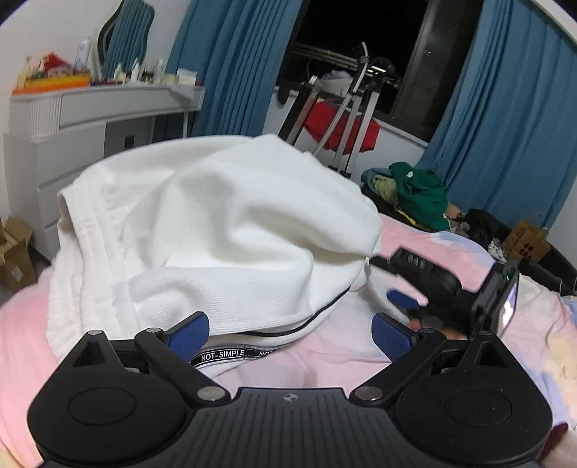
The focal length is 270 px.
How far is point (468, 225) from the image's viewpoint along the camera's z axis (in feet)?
4.486

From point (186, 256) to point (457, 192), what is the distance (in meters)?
1.871

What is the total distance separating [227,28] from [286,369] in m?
2.023

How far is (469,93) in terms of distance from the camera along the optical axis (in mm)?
1217

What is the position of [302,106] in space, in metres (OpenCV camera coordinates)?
(0.030, -0.550, 0.920)

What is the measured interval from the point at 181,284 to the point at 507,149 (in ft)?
6.899

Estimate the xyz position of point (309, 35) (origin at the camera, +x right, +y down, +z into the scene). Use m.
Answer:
(0.110, -1.590, 1.520)

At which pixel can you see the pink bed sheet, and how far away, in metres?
(324, 364), 0.255 metres

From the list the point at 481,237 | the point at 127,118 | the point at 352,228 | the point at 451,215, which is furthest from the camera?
the point at 451,215

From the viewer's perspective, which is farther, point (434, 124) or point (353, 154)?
point (434, 124)

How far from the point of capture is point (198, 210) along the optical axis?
0.236 meters

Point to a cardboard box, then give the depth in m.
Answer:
[526,241], 1.372 m

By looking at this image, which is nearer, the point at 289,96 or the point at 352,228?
the point at 352,228

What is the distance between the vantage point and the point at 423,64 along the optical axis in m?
1.396

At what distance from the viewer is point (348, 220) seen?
290mm

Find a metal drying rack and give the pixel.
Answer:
[350,123]

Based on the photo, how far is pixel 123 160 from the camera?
0.286 meters

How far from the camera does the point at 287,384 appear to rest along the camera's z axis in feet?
0.737

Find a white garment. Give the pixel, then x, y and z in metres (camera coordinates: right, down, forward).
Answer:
(224, 230), at (-0.062, -0.019, 0.236)

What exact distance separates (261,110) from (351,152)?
846 mm

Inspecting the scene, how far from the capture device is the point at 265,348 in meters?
0.232

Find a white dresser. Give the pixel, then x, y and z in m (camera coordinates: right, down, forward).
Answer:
(89, 118), at (-0.825, -0.537, 0.759)
